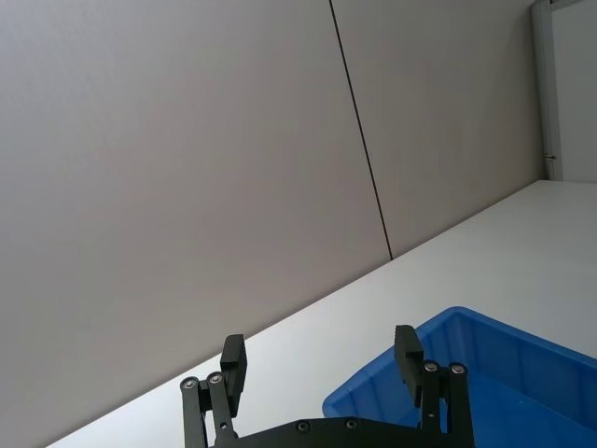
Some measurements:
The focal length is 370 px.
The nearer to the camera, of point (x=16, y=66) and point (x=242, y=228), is point (x=16, y=66).
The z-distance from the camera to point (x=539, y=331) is 407 millimetres.
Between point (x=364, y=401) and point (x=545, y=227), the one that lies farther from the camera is point (x=545, y=227).
